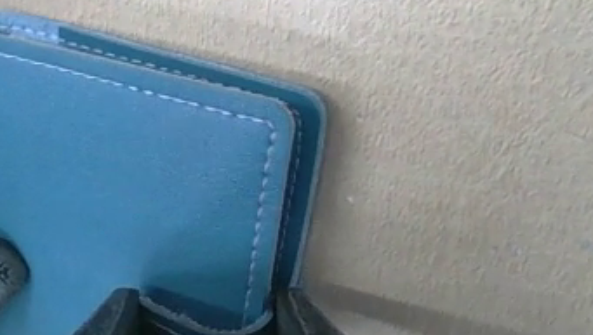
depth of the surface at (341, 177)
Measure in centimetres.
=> 14.4
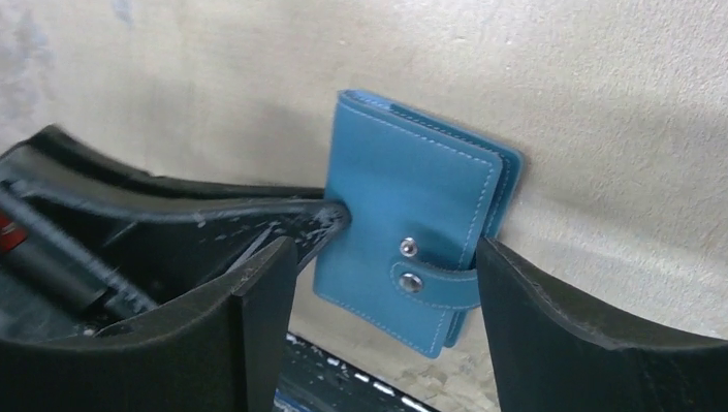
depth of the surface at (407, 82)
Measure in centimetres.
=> 17.6
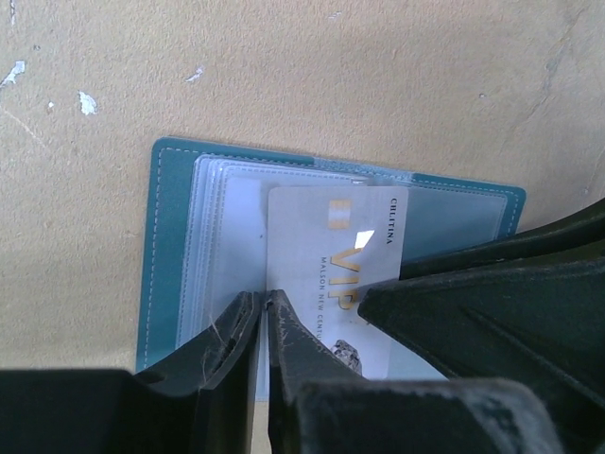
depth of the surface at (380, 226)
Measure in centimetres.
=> 16.3
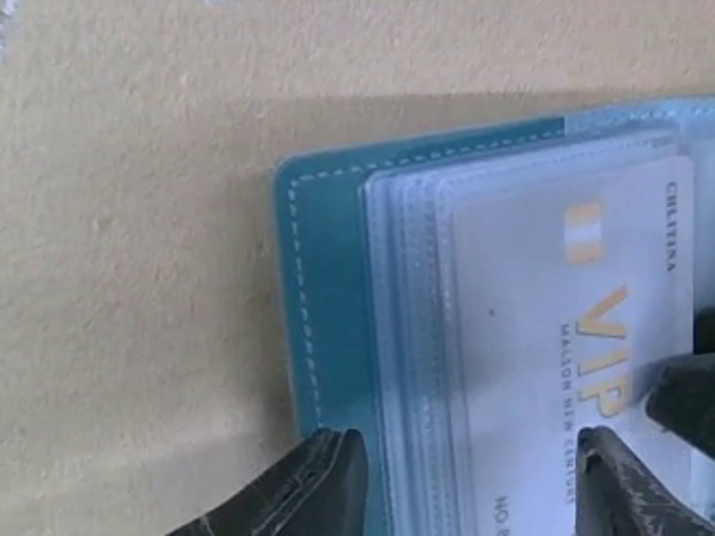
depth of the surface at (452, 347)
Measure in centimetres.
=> 16.9
